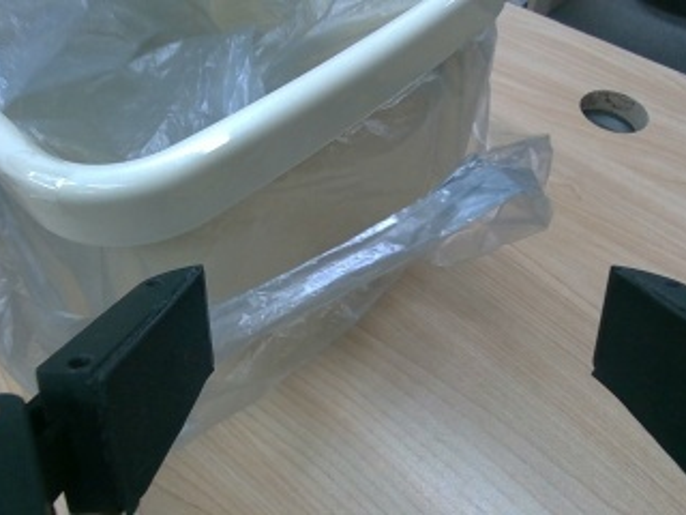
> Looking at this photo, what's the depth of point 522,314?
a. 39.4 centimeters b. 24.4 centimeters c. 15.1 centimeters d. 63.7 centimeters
b
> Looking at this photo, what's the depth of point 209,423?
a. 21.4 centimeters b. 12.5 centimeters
a
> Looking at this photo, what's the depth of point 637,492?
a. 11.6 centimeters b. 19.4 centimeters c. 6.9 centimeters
b
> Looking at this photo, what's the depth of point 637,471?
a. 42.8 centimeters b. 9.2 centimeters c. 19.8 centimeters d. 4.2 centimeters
c
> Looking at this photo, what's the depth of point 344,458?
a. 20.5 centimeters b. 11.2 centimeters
a
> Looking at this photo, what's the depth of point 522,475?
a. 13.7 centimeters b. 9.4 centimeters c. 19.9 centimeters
c
